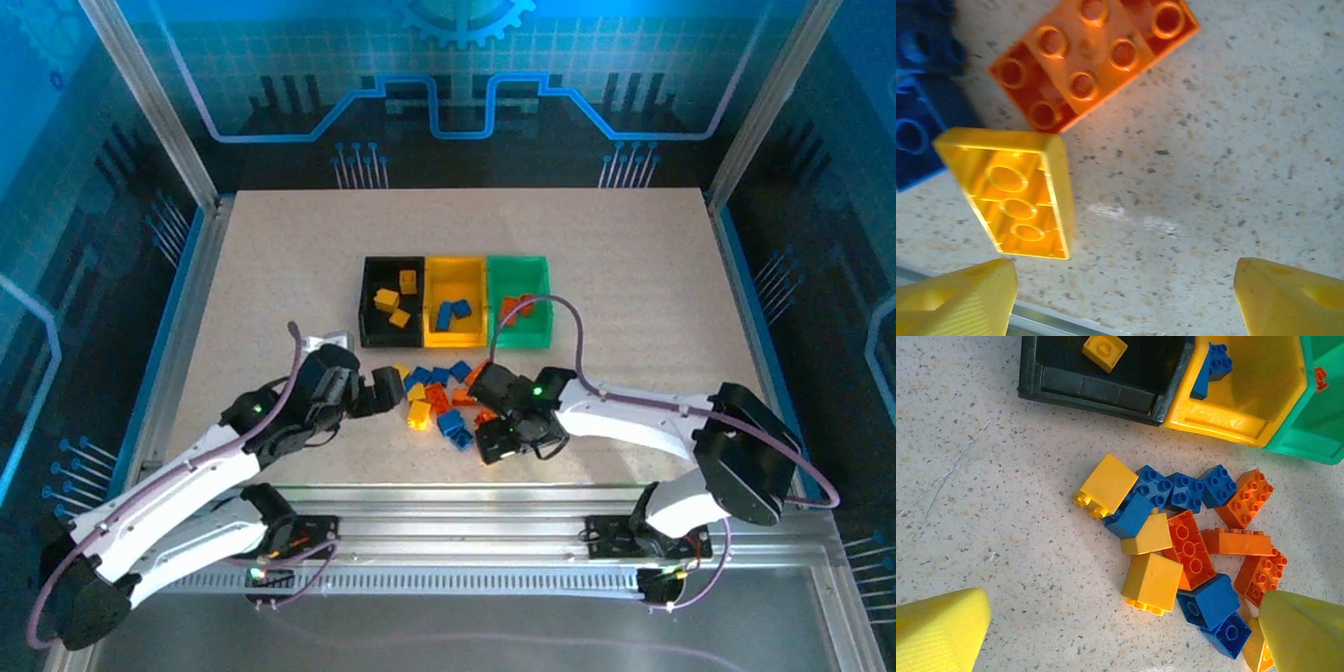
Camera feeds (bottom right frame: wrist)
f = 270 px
how much to nudge the hand left or right for the black bin at (1092,396)
Give it in inches. A rough figure will do. Spell it out. -> one inch left
What is the distance between the camera and the black bin at (1092,396)? Give it in inches. A rough figure will do. Spell it out. -> eight inches
Estimate the vertical offset, in the gripper's own frame, from the end-effector axis to the black bin at (1092,396). Give it in inches. A rough figure will do. Spell it out. -> two inches up
